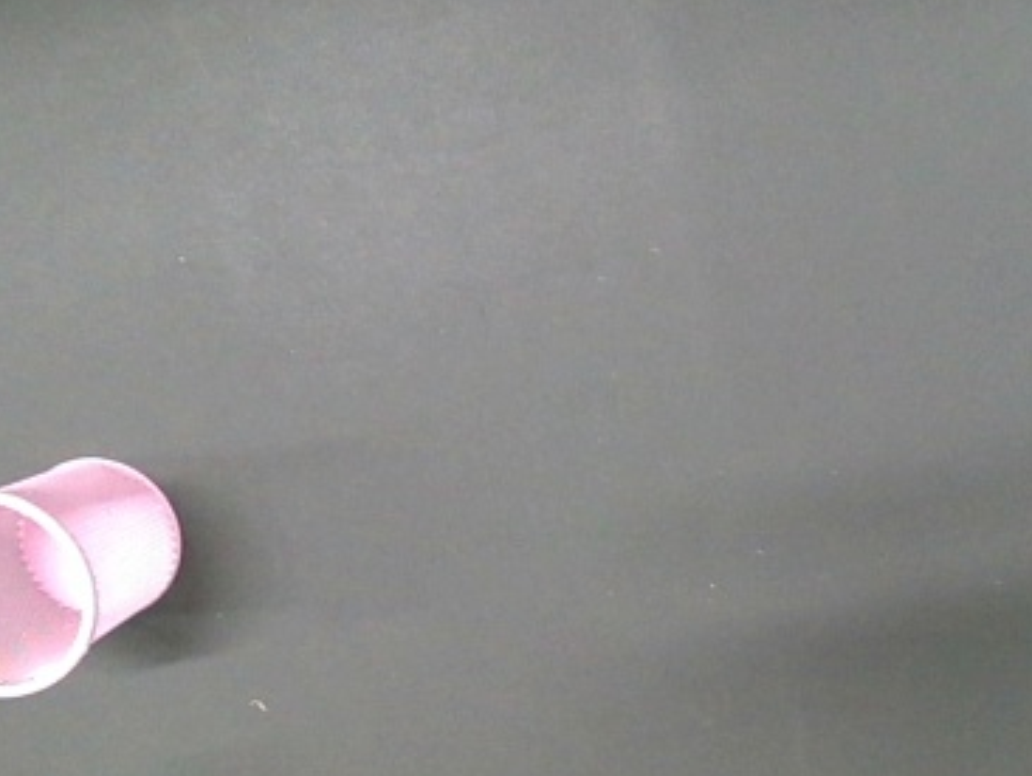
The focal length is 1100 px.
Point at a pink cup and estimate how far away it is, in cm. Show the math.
Position in the image: (7, 582)
Edges: (10, 485), (61, 676)
Span in pixels = sqrt((61 - 10)^2 + (676 - 485)^2) = 198 px
Real span: about 8.3 cm
Distance = focal length * real span / span in pixels = 1100 * 8.3 / 198 = 46.1 cm
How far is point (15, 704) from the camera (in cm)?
56.6
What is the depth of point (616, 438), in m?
0.53
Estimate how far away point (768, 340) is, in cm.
51.2
